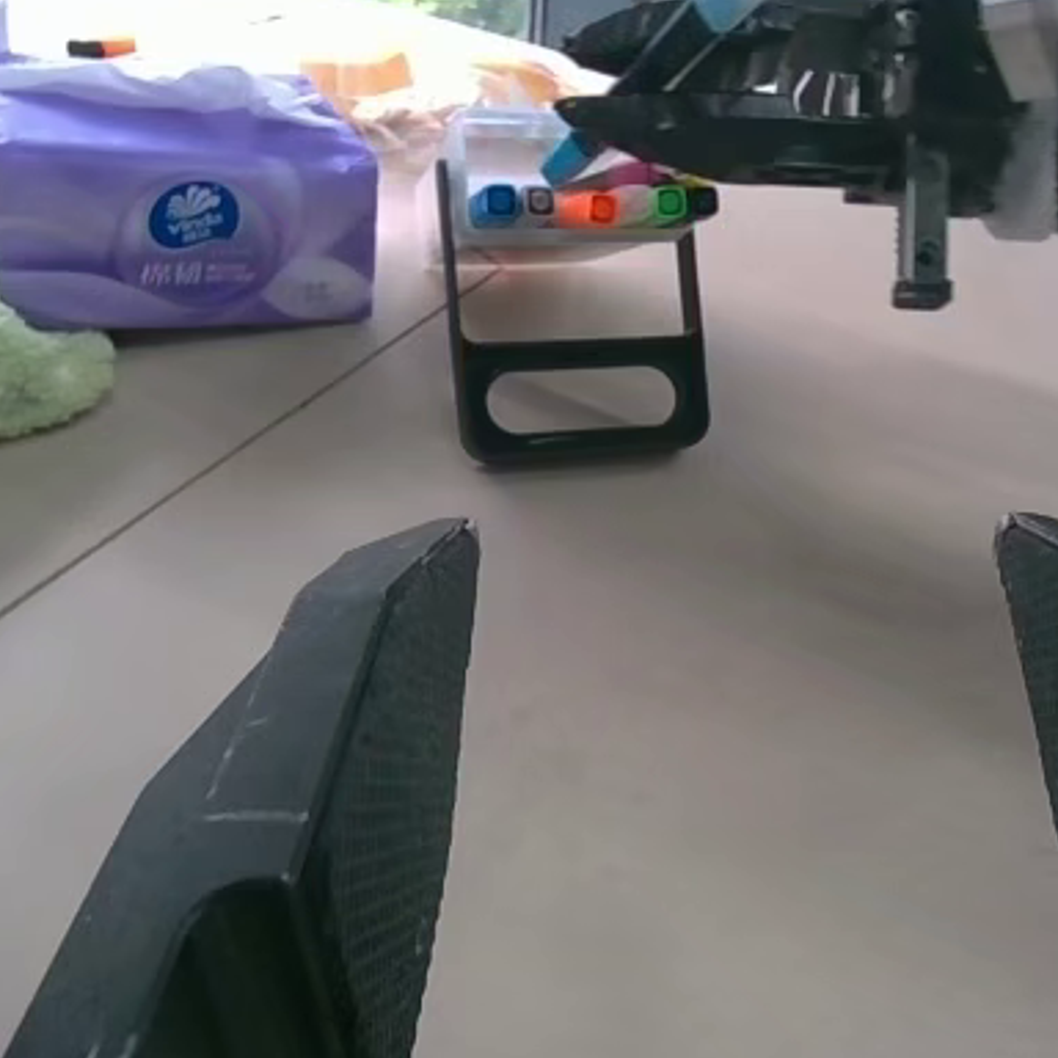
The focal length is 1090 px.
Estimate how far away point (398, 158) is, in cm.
47.5
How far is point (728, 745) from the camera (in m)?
0.250
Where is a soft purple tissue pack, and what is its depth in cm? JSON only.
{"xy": [205, 196], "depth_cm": 33.3}
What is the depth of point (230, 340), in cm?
36.3
